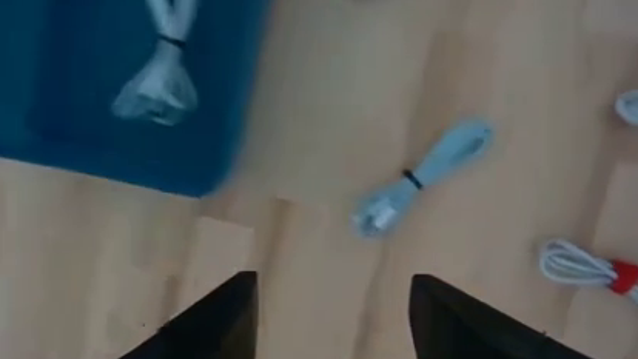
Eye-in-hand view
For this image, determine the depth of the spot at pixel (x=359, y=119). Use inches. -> about 14.1 inches
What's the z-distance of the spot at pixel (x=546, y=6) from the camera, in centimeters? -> about 35.0 centimeters
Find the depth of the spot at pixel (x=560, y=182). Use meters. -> about 0.354 meters
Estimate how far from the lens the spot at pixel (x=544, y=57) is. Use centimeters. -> about 35.1 centimeters
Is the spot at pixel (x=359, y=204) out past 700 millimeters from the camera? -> nope
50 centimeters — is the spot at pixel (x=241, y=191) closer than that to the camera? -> yep
